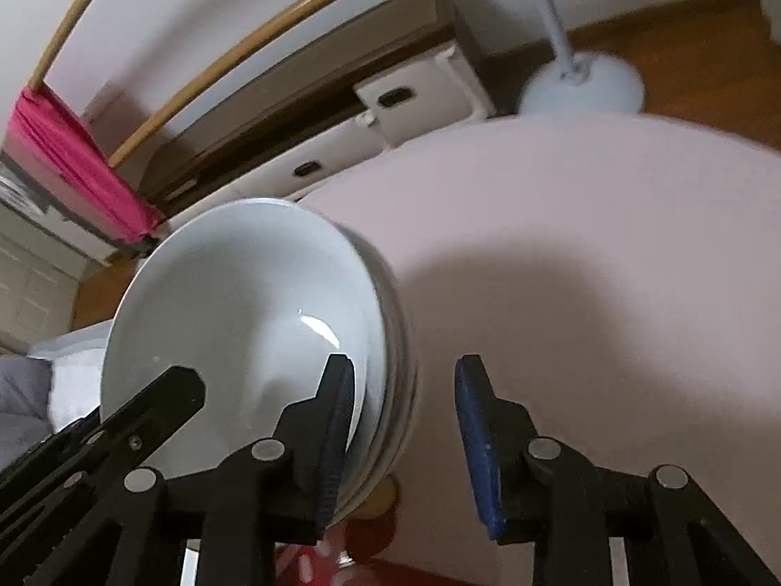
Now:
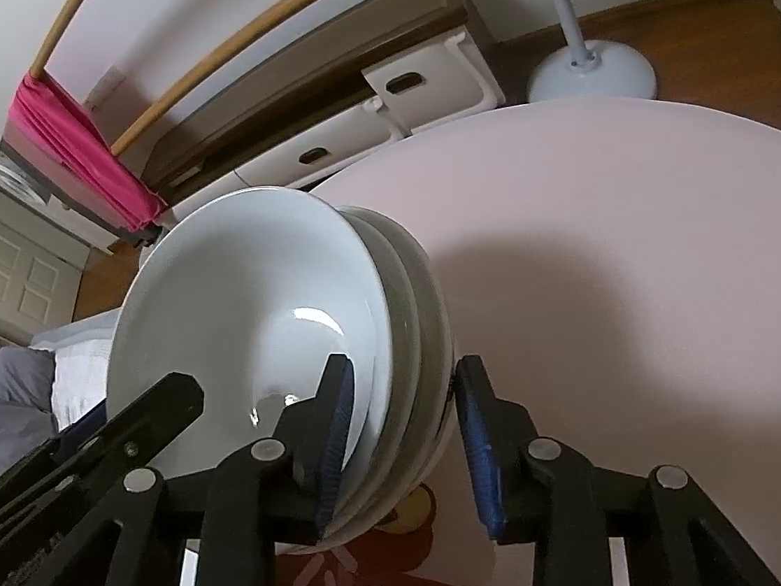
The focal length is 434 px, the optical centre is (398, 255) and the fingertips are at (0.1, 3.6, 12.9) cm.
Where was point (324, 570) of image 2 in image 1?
[300, 555]
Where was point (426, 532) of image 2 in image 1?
[390, 518]
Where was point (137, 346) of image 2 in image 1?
[132, 352]
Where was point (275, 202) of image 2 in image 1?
[271, 212]
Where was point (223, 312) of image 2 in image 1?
[219, 318]
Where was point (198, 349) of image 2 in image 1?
[195, 353]
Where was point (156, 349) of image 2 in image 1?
[152, 355]
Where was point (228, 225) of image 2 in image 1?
[224, 233]
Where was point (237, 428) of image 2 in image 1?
[232, 432]
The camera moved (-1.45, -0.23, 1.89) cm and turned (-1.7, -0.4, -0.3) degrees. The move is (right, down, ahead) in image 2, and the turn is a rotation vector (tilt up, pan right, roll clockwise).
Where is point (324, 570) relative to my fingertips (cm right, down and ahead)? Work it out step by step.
Same point in image 1: (300, 555)
Lens distortion: too large to triangulate
Depth by eye: about 16.5 cm
Right of the camera: about -3.5 cm
Down from the camera: about 15.1 cm
Offset = (right, down, depth) - fingertips = (-3.5, 15.1, 16.5) - (0.1, 3.6, 12.9) = (-3.6, 11.5, 3.6) cm
Between the fingers? no
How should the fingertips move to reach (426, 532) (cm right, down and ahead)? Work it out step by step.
Same point in image 1: (390, 518)
Lens distortion: too large to triangulate
Depth by eye: about 15.4 cm
Right of the camera: about 1.1 cm
Down from the camera: about 11.6 cm
Offset = (right, down, depth) - fingertips = (1.1, 11.6, 15.4) - (0.1, 3.6, 12.9) = (1.0, 8.0, 2.5) cm
Between the fingers? no
